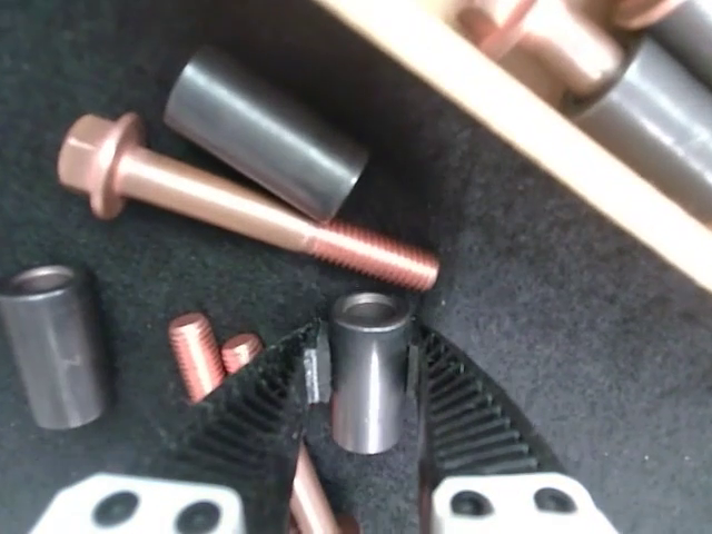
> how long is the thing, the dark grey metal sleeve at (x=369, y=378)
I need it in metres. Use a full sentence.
The longest visible dimension of the dark grey metal sleeve at (x=369, y=378) is 0.038 m.
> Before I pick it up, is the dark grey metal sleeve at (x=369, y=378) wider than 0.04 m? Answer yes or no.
No.
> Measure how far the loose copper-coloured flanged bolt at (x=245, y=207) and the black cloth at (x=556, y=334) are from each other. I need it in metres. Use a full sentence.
The Euclidean distance from the loose copper-coloured flanged bolt at (x=245, y=207) to the black cloth at (x=556, y=334) measures 0.083 m.
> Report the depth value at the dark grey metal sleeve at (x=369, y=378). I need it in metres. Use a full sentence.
The camera is separated from the dark grey metal sleeve at (x=369, y=378) by 0.112 m.
